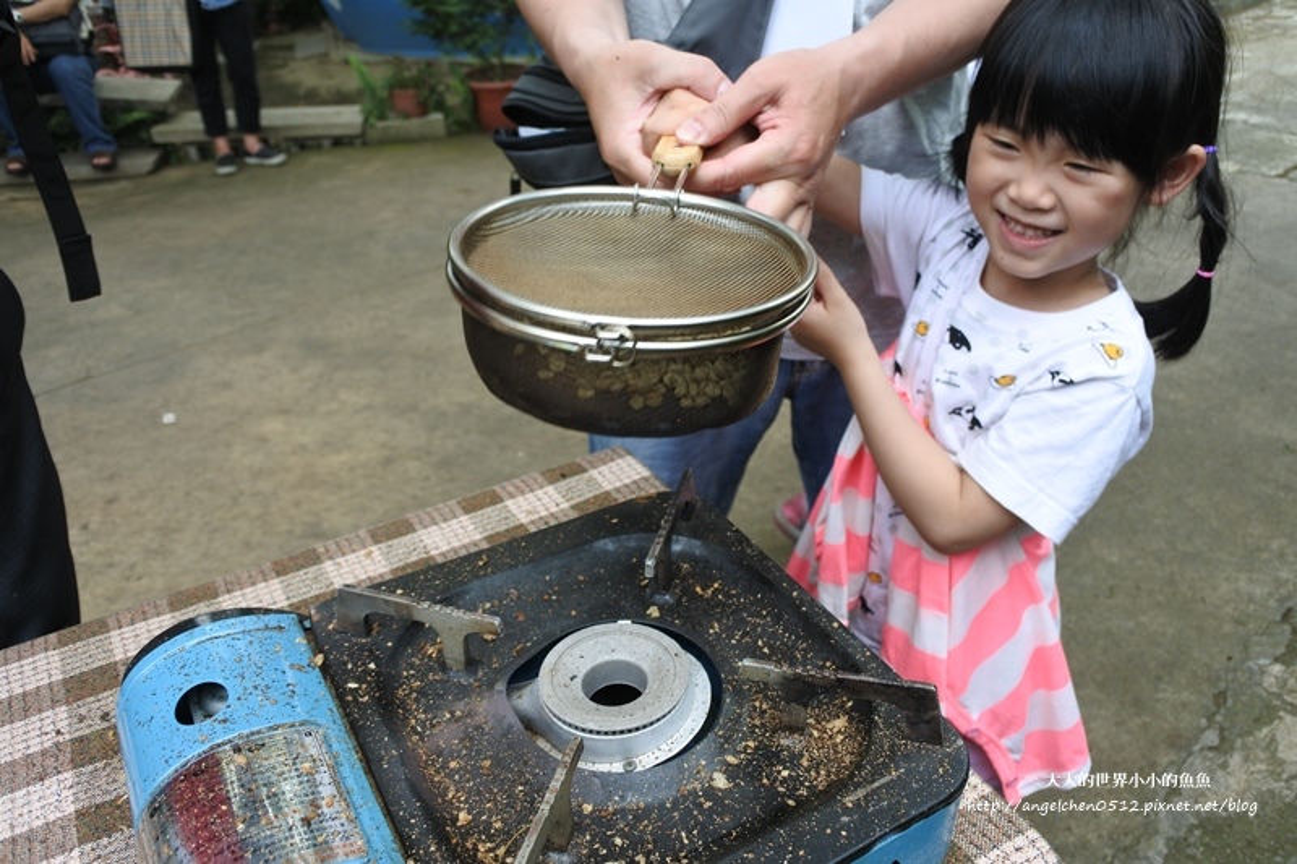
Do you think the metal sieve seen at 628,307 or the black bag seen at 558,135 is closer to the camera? metal sieve
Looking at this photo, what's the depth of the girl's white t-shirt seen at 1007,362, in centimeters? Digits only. 87.3
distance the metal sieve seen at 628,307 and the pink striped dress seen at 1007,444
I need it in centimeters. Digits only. 30.4
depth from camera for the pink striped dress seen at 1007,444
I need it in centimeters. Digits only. 83.8
